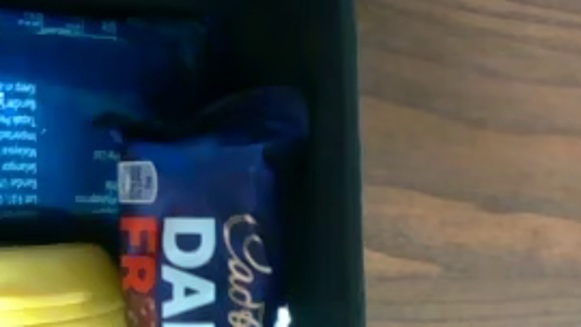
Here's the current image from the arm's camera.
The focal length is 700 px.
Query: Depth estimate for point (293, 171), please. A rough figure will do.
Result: Around 13 centimetres.
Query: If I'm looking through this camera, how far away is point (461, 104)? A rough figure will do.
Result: About 22 centimetres from the camera.
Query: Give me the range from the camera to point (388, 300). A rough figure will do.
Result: Roughly 21 centimetres from the viewpoint.
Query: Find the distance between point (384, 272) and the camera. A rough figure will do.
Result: That's 21 centimetres.
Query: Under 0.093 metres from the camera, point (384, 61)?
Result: nope
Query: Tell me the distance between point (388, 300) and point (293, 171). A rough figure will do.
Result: Estimated: 9 centimetres.
